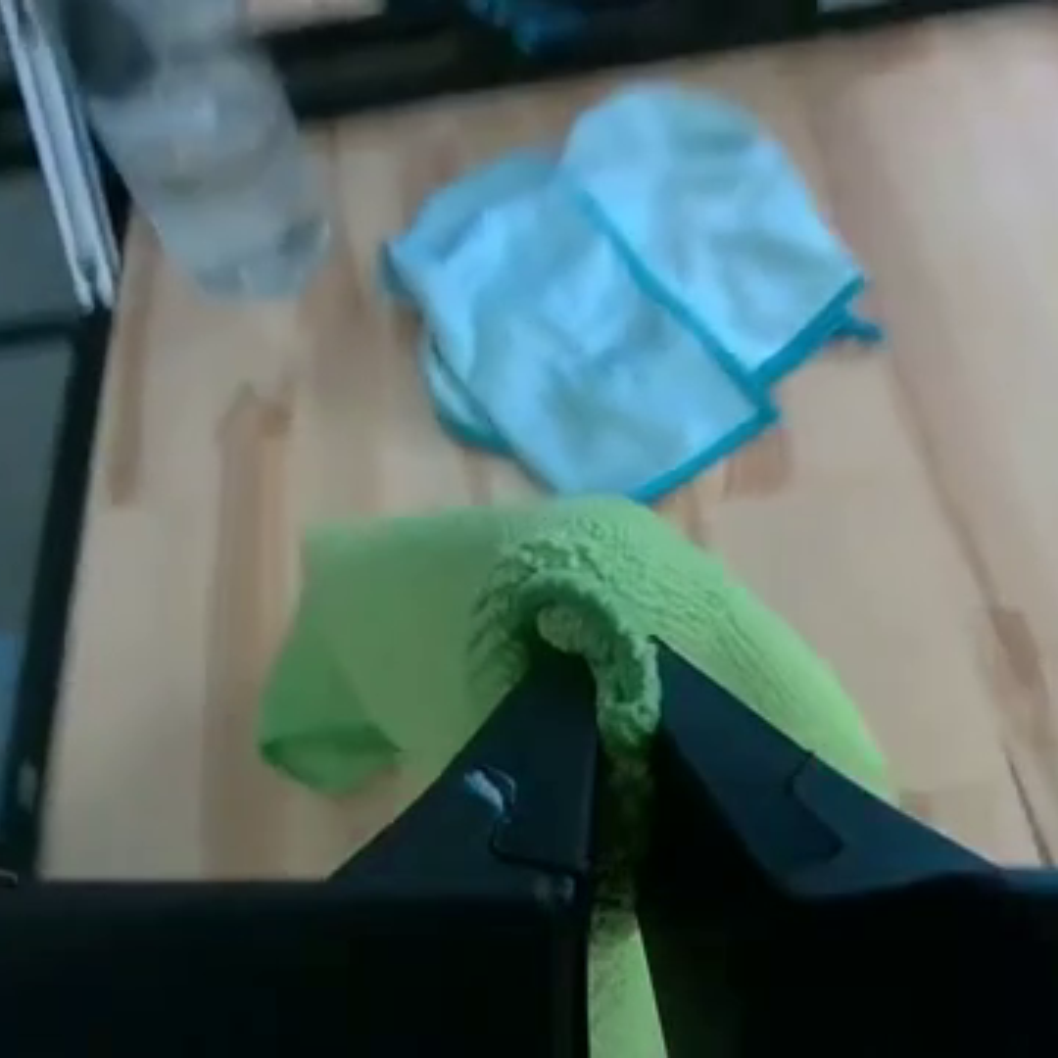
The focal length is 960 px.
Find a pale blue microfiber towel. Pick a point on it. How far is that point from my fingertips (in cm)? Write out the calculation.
Where the fingertips would meet: at (623, 690), depth ≈ 10.9 cm
Pale blue microfiber towel: at (630, 274), depth ≈ 44.8 cm
Ahead = object depth - fingertip depth = 44.8 - 10.9 = 33.9 cm
Right of the fingertips ≈ 3.6 cm
Down from the fingertips ≈ -13.7 cm
Distance = sqrt(ahead^2 + right^2 + down^2) = sqrt(33.9^2 + 3.6^2 + (-13.7)^2) = 36.7 cm
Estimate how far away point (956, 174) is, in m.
0.474
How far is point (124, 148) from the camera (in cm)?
40.3
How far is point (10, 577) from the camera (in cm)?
43.5
